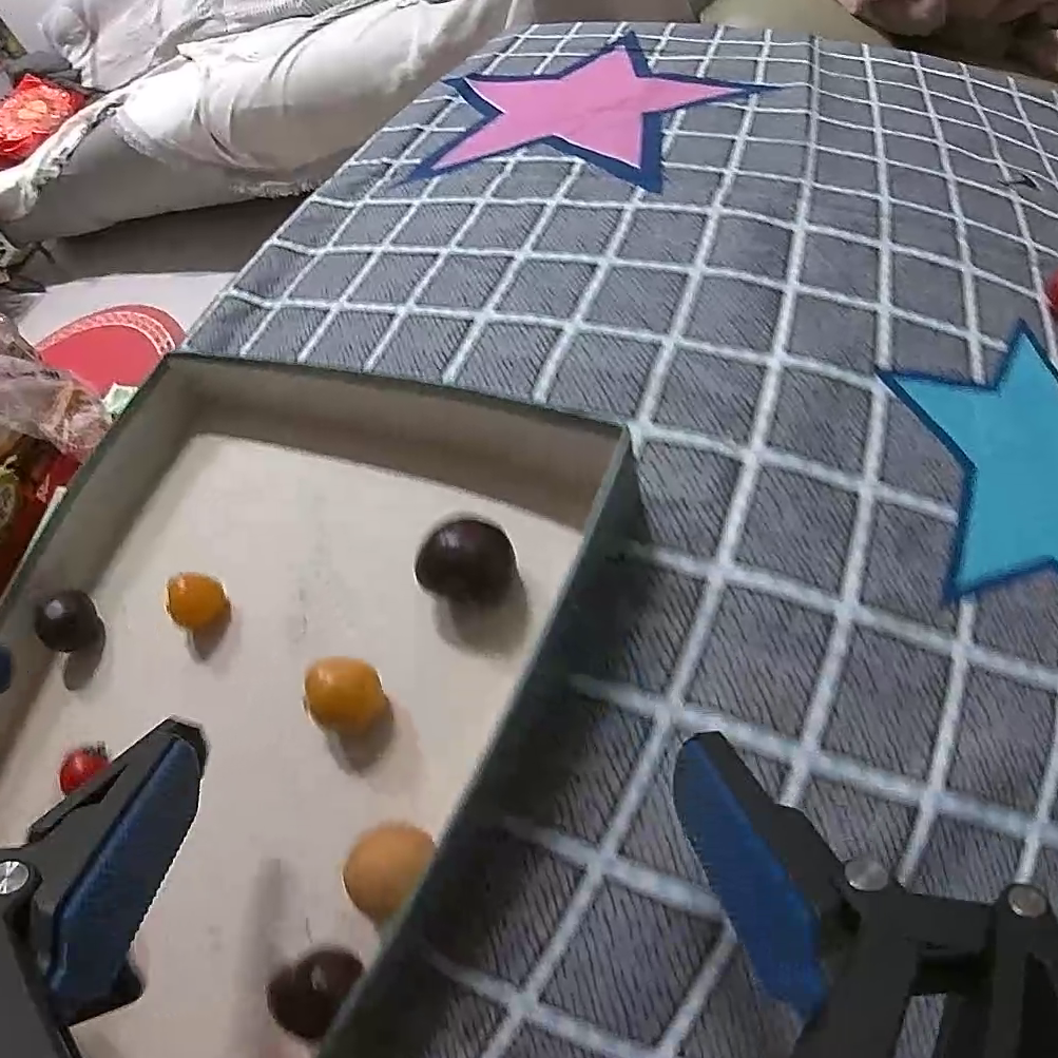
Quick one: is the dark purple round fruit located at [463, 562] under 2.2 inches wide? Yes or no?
Yes
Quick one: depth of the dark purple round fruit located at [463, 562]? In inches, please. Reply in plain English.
Around 6.9 inches.
